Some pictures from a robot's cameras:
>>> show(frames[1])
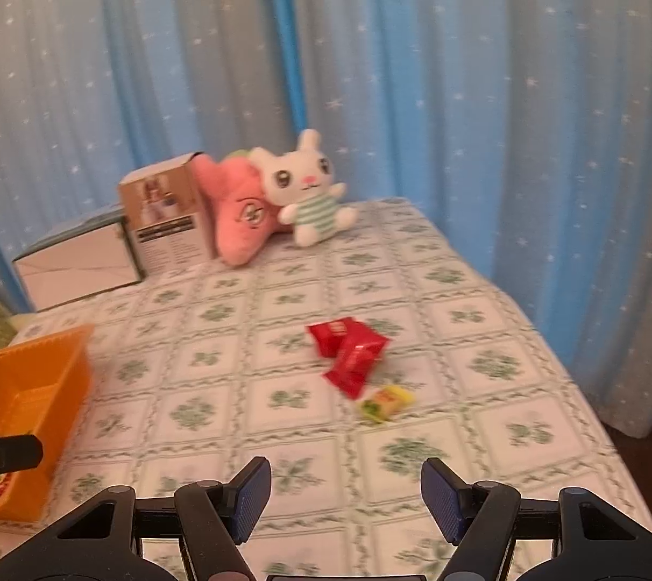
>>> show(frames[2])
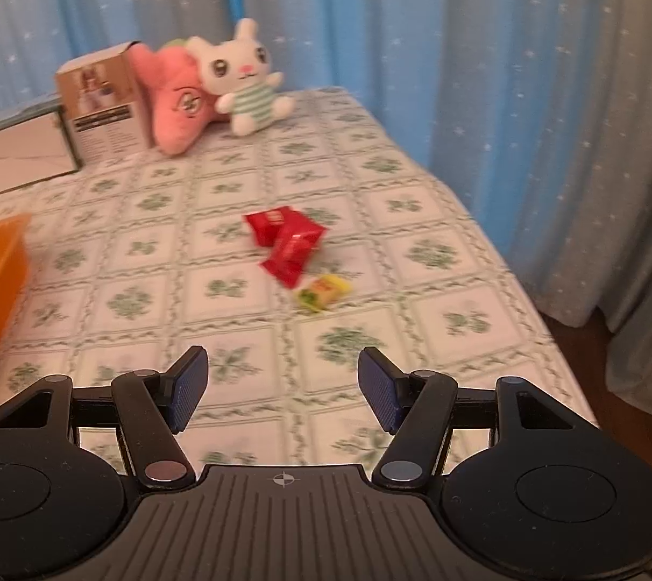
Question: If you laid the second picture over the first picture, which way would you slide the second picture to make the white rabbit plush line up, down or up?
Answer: down

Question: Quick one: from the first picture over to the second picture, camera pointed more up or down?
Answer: down

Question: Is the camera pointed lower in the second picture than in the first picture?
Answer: yes

